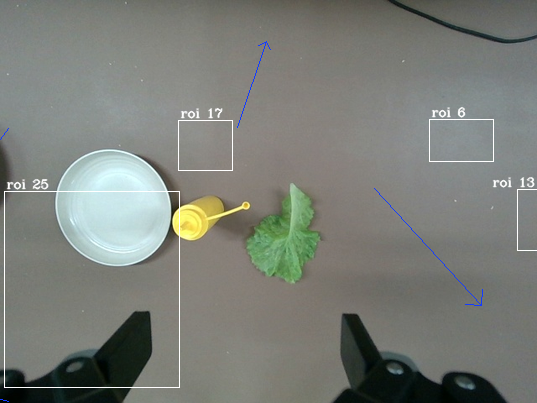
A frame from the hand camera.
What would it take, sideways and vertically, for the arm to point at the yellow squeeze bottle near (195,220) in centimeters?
8.3 to the left; 0.8 up
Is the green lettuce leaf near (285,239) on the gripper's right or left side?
right
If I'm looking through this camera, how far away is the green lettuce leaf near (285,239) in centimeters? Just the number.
54.1
